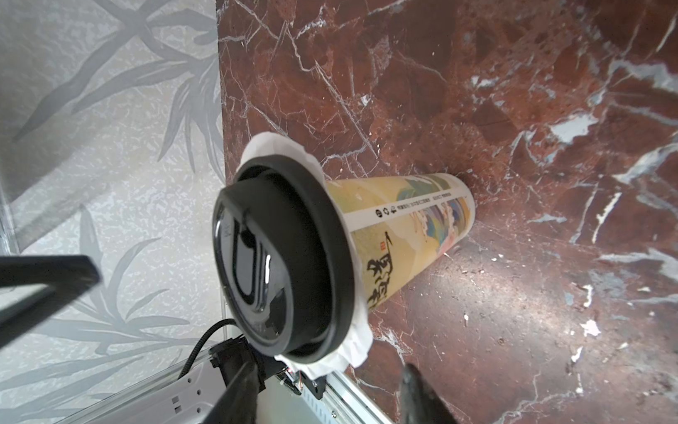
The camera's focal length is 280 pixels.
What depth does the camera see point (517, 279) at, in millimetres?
I'd say 221 millimetres.
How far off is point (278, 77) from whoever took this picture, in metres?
It's 0.394 metres away.
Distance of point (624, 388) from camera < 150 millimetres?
no
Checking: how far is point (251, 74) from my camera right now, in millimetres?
Roughly 444 millimetres.
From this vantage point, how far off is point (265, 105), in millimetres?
Roughly 430 millimetres from the viewpoint.
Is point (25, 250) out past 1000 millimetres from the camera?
no
